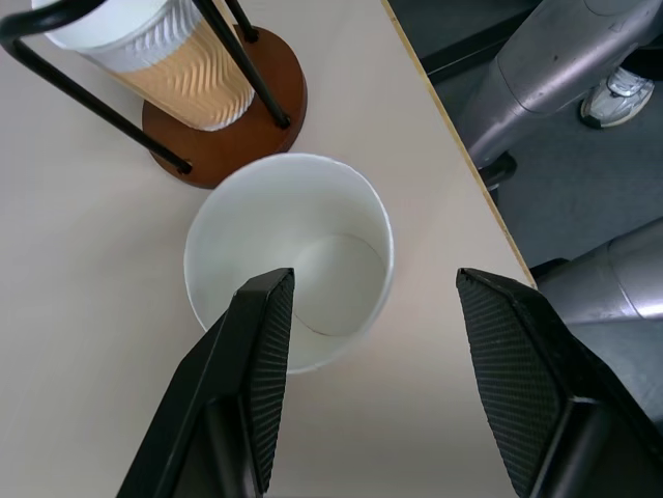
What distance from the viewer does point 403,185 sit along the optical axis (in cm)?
22.1

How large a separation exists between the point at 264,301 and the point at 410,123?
0.587 feet

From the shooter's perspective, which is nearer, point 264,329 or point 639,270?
point 264,329

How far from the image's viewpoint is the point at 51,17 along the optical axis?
0.122 meters

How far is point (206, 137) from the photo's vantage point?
0.779ft

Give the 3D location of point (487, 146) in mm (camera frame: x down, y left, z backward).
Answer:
(-131, -197, -516)

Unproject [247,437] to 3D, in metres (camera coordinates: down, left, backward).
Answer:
(0.029, 0.013, -0.063)

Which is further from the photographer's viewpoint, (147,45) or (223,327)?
(147,45)

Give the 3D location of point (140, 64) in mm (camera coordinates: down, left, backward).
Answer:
(-74, 76, -161)

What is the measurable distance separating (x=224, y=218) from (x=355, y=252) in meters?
0.080

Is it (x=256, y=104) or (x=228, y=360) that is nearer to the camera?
(x=228, y=360)

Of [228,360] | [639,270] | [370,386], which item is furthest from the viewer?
[639,270]

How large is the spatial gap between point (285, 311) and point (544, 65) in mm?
390

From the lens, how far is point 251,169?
150 mm

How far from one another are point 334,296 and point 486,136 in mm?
372

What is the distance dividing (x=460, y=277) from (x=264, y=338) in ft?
0.177

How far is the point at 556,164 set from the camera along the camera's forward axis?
91.6 cm

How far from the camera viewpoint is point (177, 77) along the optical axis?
17.6cm

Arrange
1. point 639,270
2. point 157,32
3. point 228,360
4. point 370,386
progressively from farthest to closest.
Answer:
1. point 639,270
2. point 370,386
3. point 157,32
4. point 228,360

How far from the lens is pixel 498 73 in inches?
16.58

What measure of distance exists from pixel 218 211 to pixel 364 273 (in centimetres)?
8.7

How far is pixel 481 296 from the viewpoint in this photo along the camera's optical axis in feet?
0.293

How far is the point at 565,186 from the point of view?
0.906 meters
